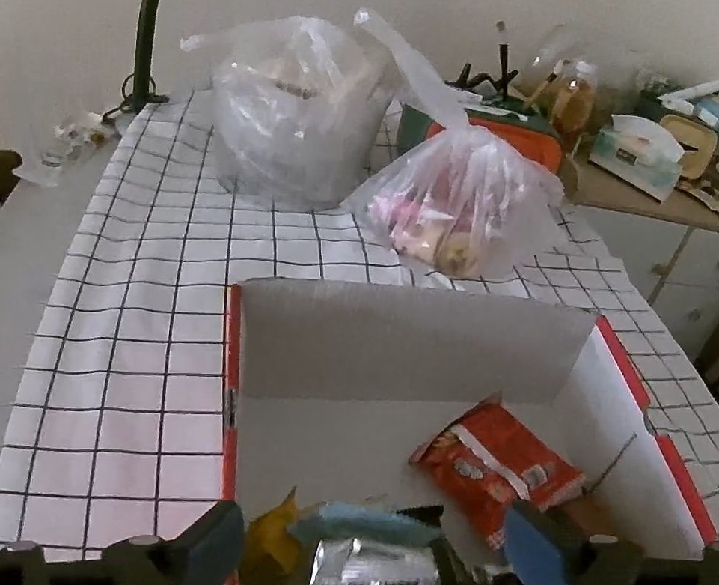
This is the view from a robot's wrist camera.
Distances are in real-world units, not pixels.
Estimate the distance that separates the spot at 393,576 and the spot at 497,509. 6.3in
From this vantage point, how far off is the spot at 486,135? 21.6in
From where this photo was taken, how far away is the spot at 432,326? 15.7in
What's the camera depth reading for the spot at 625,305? 24.8in
